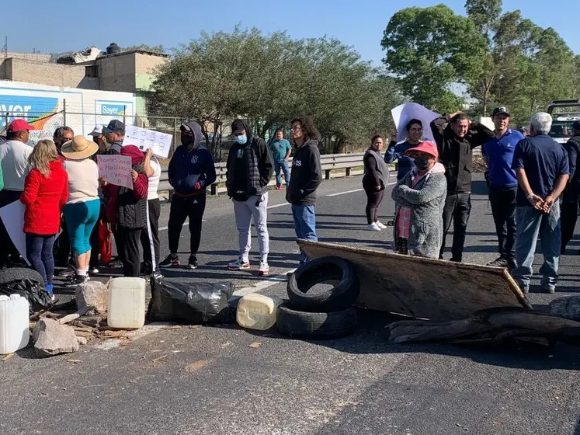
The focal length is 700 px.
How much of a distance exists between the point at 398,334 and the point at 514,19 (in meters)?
61.0

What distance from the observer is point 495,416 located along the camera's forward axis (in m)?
4.42

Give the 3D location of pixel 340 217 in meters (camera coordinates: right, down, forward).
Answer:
(0.99, 0.00, 14.26)

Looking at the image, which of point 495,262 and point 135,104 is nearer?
point 495,262

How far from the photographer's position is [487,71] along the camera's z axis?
199ft

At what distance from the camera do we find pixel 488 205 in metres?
15.7

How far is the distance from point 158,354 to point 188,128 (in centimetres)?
395

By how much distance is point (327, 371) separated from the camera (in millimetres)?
5148

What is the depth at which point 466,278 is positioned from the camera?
18.1 ft

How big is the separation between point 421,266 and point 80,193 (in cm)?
373

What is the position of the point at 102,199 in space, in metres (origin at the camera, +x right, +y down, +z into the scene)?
(-2.34, -0.22, 8.62)

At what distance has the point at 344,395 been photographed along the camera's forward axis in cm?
469

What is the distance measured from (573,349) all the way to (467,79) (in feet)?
171

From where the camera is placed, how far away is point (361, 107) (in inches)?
1379

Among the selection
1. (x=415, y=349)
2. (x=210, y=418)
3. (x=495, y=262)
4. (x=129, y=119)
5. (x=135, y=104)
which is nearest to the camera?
(x=210, y=418)

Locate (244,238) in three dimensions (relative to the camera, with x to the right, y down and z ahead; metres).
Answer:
(-0.57, 0.25, 8.75)

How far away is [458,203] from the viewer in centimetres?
860

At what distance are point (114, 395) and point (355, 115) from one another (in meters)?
31.2

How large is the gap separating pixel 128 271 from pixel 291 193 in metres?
2.09

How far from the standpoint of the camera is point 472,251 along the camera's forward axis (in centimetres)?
1044

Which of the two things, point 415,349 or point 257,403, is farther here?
point 415,349

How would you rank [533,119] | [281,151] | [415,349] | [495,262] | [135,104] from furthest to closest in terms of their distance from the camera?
[135,104] > [281,151] > [495,262] > [533,119] > [415,349]

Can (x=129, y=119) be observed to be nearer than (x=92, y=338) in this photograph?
No
